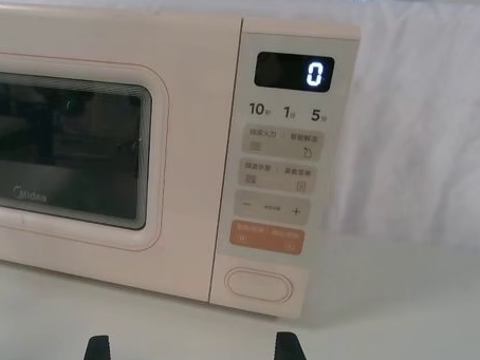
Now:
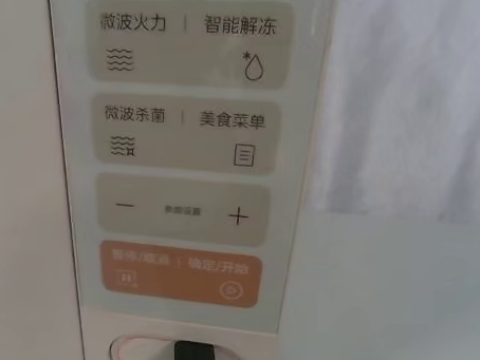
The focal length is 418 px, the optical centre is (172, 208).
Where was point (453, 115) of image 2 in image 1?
[430, 172]
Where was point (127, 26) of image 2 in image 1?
[260, 134]
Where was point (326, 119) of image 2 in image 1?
[341, 169]
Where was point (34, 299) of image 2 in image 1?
[192, 248]
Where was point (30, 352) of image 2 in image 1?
[182, 278]
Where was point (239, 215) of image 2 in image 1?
[296, 211]
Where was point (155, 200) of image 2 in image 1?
[261, 202]
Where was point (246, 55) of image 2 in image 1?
[305, 148]
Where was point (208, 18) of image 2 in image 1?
[292, 134]
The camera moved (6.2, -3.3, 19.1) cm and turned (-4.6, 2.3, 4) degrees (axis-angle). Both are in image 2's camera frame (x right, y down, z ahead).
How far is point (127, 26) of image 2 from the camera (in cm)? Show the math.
In image 1: (260, 134)
Lens distortion: small
Without the rotation = (260, 134) rotated by (4.6, -2.3, -4) degrees = (237, 94)
Disparity in x = 237 − 127 = 110 px
Pixels from centre = 237 − 172 = 65 px
Depth = (focal length × move right − pixels from centre × move ahead) / disparity = (418 × 6.2 − 65 × 19.1) / 110 = (2591.6 − 1241.5) / 110 = 1350.1 / 110 = 12.3 cm
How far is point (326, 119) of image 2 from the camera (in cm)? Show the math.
In image 1: (341, 169)
Lens distortion: small
Without the rotation = (341, 169) rotated by (4.6, -2.3, -4) degrees = (319, 125)
Disparity in x = 319 − 326 = -7 px, too small to triangulate
Estimated depth ≈ 43.8 cm
